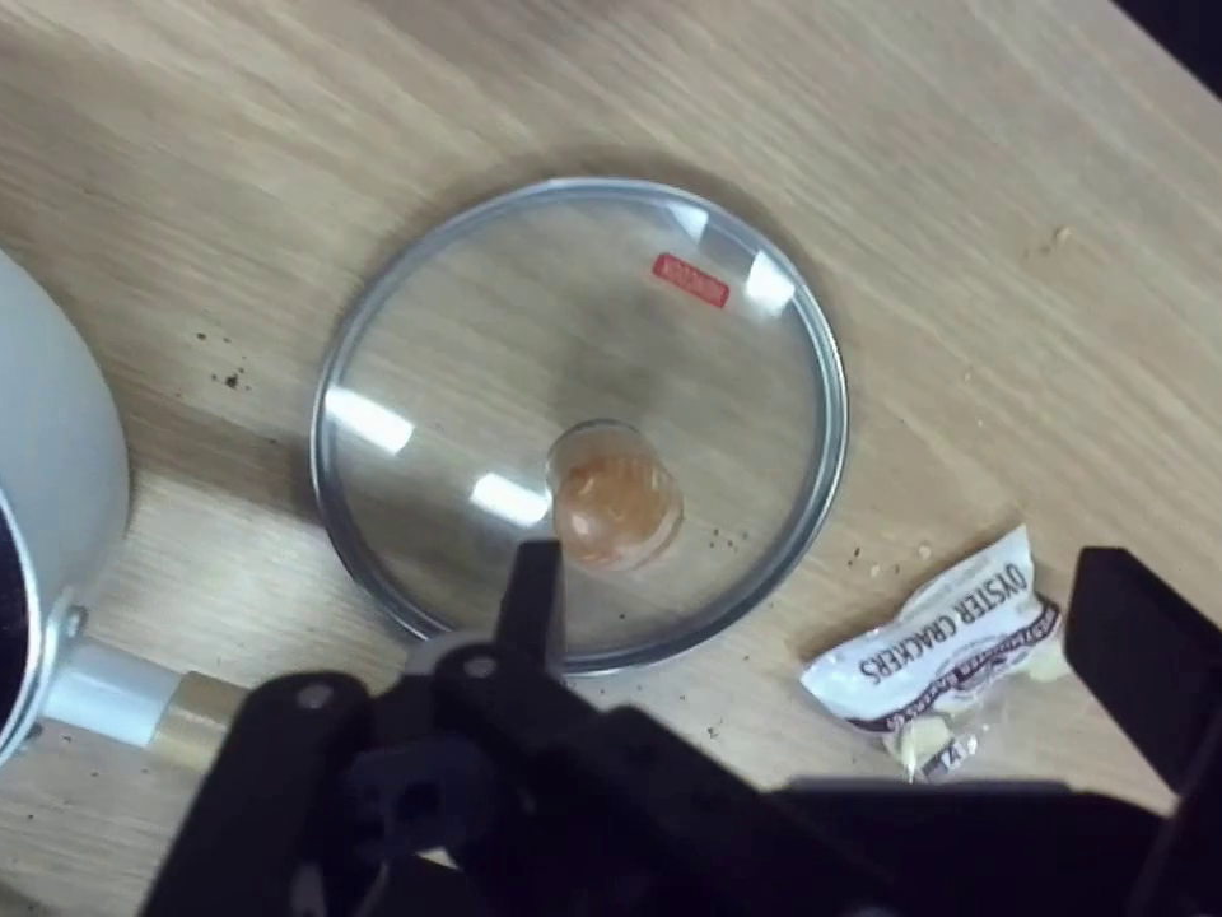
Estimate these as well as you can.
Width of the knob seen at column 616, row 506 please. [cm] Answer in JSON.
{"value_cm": 3.5}
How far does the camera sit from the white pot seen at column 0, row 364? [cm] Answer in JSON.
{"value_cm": 20.9}
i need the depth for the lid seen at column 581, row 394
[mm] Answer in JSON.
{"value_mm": 299}
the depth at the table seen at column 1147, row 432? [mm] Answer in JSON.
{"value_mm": 353}
